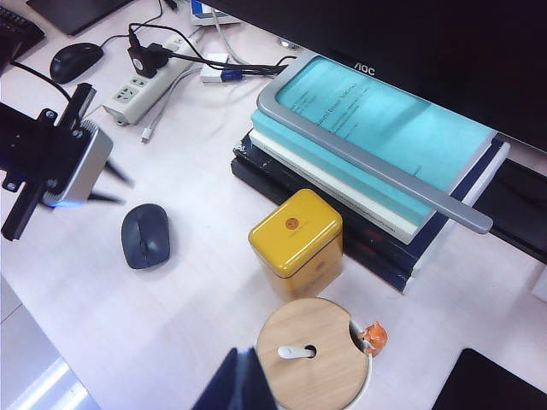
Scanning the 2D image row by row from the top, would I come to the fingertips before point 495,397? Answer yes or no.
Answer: Yes
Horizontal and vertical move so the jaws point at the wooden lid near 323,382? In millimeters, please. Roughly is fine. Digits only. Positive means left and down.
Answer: -46, 236
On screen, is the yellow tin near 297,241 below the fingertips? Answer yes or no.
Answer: No
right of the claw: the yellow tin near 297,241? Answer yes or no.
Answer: Yes
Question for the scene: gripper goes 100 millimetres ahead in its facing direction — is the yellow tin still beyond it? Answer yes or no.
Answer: Yes
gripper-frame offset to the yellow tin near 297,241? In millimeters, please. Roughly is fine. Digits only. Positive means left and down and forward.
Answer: -22, 140, 231
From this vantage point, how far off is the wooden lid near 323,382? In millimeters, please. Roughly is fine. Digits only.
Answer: 348
